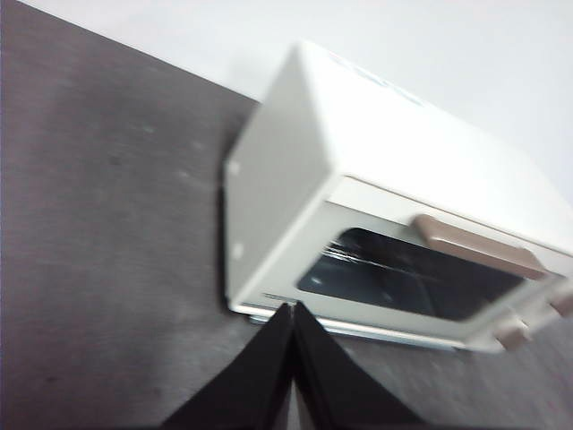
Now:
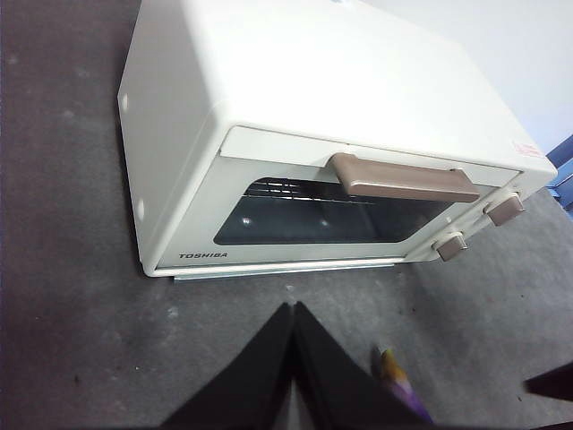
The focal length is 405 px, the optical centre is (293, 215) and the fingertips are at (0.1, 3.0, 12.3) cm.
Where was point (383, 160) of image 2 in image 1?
[461, 227]
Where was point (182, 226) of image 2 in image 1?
[276, 263]
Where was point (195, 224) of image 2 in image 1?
[287, 264]
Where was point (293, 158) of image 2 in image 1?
[384, 212]
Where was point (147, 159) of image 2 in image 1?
[251, 209]
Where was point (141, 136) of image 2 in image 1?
[247, 192]
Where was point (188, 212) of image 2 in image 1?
[285, 251]
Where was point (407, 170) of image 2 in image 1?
[482, 239]
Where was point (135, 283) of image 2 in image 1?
[217, 317]
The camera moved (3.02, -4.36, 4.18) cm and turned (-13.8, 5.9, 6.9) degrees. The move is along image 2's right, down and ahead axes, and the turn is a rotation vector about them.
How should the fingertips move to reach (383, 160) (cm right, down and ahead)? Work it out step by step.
Same point in image 1: (461, 227)
Lens distortion: small
Without the rotation = (461, 227) rotated by (13.8, -5.9, -6.9) degrees = (412, 112)
Parallax in y = 112 − 160 = -48 px
Pixels from centre = 112 − 215 = -103 px
Depth = (focal length × move down − pixels from centre × move ahead) ÷ parallax = (405 × (-4.36) − (-103) × 4.18) ÷ (-48) = (-1765.8 − (-430.54)) ÷ (-48) = -1335.26 ÷ (-48) = 27.8 cm
Right of the camera = (x − centre x) × depth ÷ focal length = (383 − 293) × 27.8 ÷ 405 = 6.2 cm
Down from the camera = (y − centre y) × depth ÷ focal length = (160 − 215) × 27.8 ÷ 405 = -3.8 cm
Offset = (right, down, depth) − fingertips = (6.2, -3.8, 27.8) − (0.1, 3.0, 12.3) = (6.1, -6.8, 15.5) cm
Between the fingers? no
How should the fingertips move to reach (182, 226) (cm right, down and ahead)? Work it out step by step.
Same point in image 1: (276, 263)
Lens distortion: small
Without the rotation = (276, 263) rotated by (13.8, -5.9, -6.9) degrees = (234, 169)
Parallax in y = 169 − 226 = -57 px
Pixels from centre = 169 − 215 = -46 px
Depth = (focal length × move down − pixels from centre × move ahead) ÷ parallax = (405 × (-4.36) − (-46) × 4.18) ÷ (-57) = (-1765.8 − (-192.28)) ÷ (-57) = -1573.52 ÷ (-57) = 27.6 cm
Right of the camera = (x − centre x) × depth ÷ focal length = (182 − 293) × 27.6 ÷ 405 = -7.6 cm
Down from the camera = (y − centre y) × depth ÷ focal length = (226 − 215) × 27.6 ÷ 405 = 0.7 cm
Offset = (right, down, depth) − fingertips = (-7.6, 0.7, 27.6) − (0.1, 3.0, 12.3) = (-7.7, -2.3, 15.3) cm
Between the fingers? no
